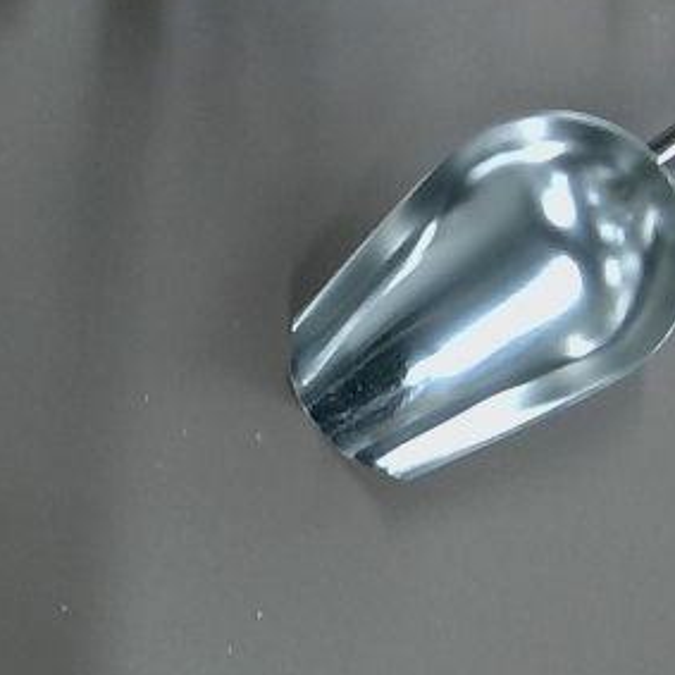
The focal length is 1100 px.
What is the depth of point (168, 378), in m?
0.410
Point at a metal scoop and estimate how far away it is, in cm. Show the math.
Position in the image: (528, 275)
Edges: (547, 113), (662, 341)
Apparent span = sqrt((662 - 547)**2 + (341 - 113)**2) = 255 px
True span ~ 8.9 cm
Distance = focal length * true span / apparent span = 1100 * 8.9 / 255 = 38.4 cm
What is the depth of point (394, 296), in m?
0.392
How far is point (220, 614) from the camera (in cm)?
39.8
